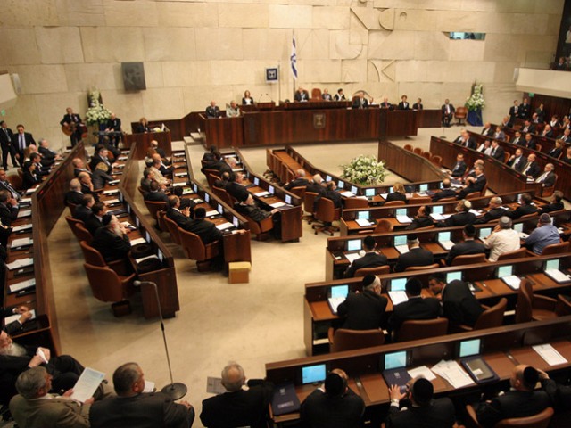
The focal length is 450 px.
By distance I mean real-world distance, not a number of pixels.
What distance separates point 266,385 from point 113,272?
3.18 metres

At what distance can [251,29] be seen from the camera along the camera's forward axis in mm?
17609

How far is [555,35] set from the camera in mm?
20766

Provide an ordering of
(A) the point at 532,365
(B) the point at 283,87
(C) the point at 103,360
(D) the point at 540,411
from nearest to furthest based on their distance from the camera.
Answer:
(D) the point at 540,411
(A) the point at 532,365
(C) the point at 103,360
(B) the point at 283,87

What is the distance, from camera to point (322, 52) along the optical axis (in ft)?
60.9

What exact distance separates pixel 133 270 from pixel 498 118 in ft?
65.3

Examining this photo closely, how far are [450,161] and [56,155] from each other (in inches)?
464

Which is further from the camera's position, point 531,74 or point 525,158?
point 531,74

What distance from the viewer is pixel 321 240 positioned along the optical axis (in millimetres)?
9016

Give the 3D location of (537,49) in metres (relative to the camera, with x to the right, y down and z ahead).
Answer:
(11.67, -7.62, 20.77)

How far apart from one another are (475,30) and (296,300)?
1829 cm

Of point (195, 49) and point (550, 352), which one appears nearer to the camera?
point (550, 352)

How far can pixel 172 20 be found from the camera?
1680cm

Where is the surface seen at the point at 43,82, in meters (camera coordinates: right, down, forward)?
(-8.74, -4.75, 16.19)

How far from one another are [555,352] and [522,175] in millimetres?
7374

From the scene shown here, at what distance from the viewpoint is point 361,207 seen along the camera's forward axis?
30.3 ft

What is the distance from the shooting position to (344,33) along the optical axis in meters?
18.5

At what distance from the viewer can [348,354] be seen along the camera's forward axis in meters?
3.98

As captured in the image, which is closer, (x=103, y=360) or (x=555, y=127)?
(x=103, y=360)

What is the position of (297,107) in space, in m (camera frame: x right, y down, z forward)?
(0.44, -3.86, 16.22)

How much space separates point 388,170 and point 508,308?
8.95 metres

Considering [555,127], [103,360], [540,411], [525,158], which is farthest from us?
[555,127]

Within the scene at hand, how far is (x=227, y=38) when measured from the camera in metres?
17.5
